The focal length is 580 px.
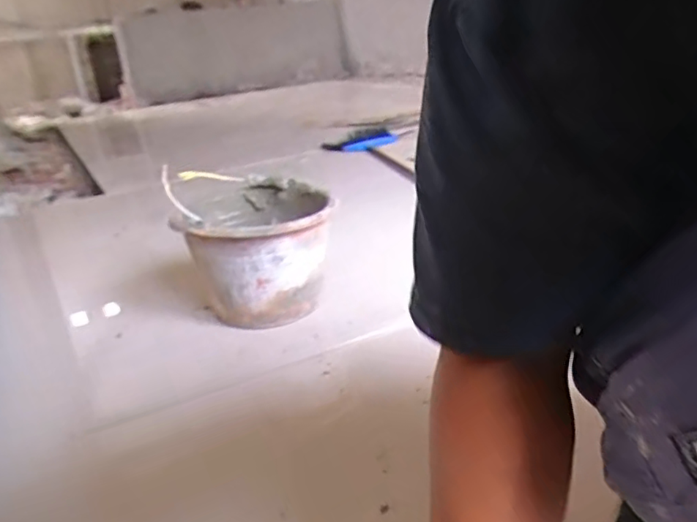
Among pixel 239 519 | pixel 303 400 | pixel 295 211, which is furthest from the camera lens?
pixel 295 211

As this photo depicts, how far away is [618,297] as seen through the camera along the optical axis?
0.271 meters

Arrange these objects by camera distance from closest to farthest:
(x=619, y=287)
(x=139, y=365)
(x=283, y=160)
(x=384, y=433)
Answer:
1. (x=619, y=287)
2. (x=384, y=433)
3. (x=139, y=365)
4. (x=283, y=160)

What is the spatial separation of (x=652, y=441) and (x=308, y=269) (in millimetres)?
737

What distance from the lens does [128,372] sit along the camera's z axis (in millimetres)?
989

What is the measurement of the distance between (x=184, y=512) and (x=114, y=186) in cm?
158.6

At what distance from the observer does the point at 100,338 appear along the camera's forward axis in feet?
3.257

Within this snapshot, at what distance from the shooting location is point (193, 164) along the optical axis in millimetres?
2427

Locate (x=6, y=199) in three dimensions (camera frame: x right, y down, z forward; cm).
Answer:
(-134.0, -24.0, 228.0)

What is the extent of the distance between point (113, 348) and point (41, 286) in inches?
27.77

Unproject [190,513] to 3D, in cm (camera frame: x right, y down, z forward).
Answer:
(-16.6, 26.5, 60.9)

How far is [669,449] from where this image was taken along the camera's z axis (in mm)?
215

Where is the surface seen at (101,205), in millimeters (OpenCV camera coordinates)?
(-859, -195, 2017)

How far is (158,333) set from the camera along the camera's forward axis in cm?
101.0

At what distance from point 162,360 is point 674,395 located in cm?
91.4

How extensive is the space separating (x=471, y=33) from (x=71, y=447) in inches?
28.41

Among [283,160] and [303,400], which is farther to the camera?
[283,160]

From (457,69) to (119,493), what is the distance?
63.5 cm

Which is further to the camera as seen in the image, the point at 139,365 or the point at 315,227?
the point at 139,365

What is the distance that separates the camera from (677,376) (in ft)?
0.661

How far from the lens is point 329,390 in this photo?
0.810 m

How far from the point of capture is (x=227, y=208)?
1089 millimetres

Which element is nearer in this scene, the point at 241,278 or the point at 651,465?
the point at 651,465
